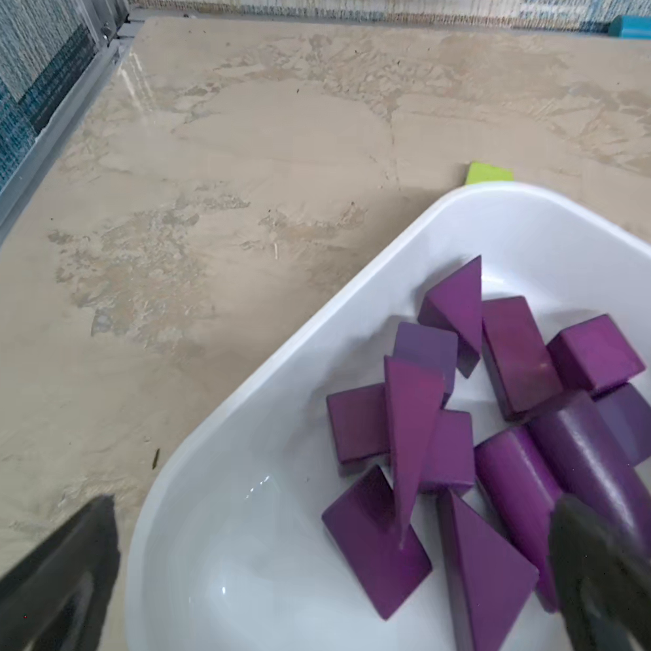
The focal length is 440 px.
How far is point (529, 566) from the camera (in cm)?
16.4
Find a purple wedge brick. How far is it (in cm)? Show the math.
Pixel: (388, 563)
Edge pixels: (348, 489), (410, 594)
Apparent span = √((410 - 348)² + (594 - 489)²) = 122 px
Real span ≈ 5.1 cm
Distance = focal length × real span / apparent span = 440 × 5.1 / 122 = 18.4 cm
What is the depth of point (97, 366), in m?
0.242
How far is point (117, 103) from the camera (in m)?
0.363
